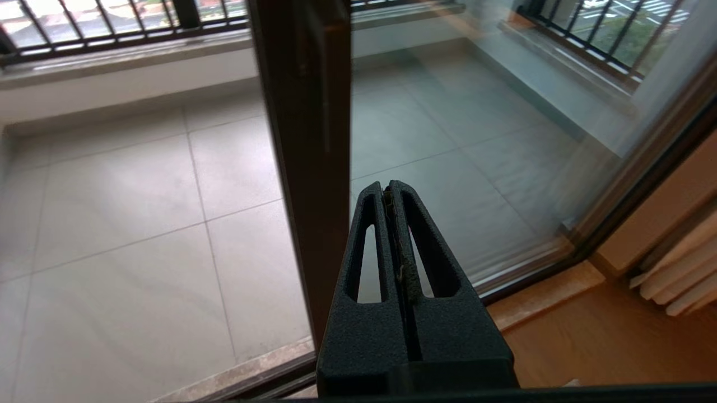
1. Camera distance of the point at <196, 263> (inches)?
Roughly 48.7 in.
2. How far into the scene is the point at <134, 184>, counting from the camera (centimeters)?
Roughly 143.4 cm.
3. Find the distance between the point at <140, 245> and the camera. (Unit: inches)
Roughly 50.0 in.
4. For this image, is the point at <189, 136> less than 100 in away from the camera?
Yep.
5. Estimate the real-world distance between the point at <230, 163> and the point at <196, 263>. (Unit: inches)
Roughly 18.6 in.
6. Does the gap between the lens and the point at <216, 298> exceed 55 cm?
Yep.
